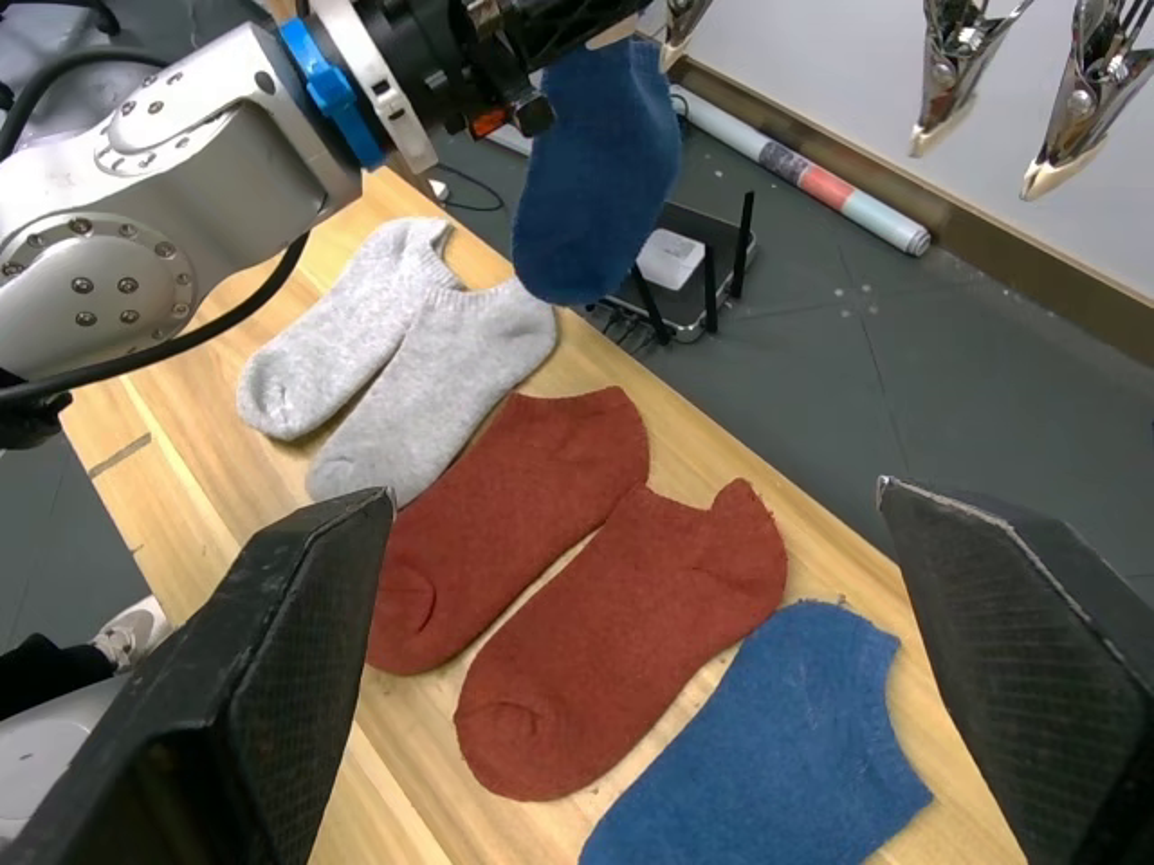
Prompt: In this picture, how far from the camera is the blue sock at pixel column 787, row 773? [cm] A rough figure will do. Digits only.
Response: 31

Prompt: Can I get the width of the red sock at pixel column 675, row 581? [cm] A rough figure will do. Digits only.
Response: 8

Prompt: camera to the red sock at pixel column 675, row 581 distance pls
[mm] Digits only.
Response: 359

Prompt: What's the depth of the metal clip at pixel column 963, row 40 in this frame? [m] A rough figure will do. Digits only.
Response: 0.20

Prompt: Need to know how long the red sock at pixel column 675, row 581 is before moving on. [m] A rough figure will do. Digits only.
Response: 0.19

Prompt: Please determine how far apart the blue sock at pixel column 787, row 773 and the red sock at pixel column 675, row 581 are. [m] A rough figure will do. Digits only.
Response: 0.10

